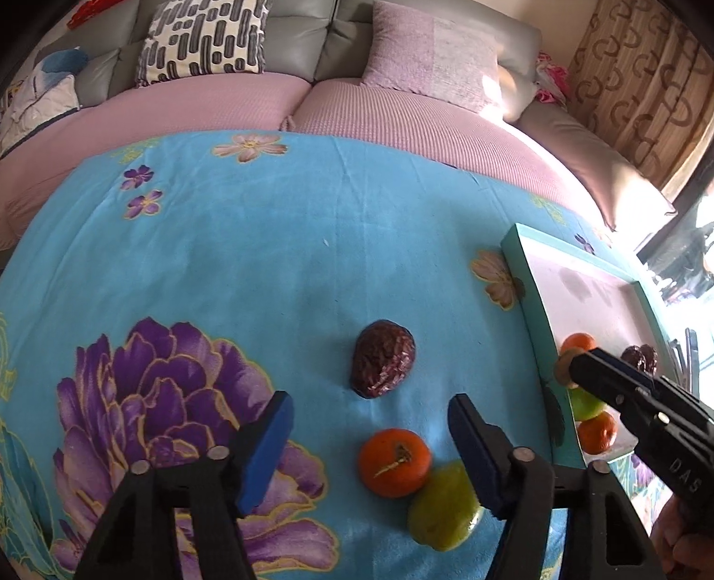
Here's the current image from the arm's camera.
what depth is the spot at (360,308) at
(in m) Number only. 0.19
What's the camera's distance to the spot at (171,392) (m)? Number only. 0.13
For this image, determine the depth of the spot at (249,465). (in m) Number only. 0.07
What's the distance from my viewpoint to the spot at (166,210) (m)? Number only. 0.21
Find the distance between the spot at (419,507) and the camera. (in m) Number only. 0.10
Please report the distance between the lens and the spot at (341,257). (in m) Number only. 0.22
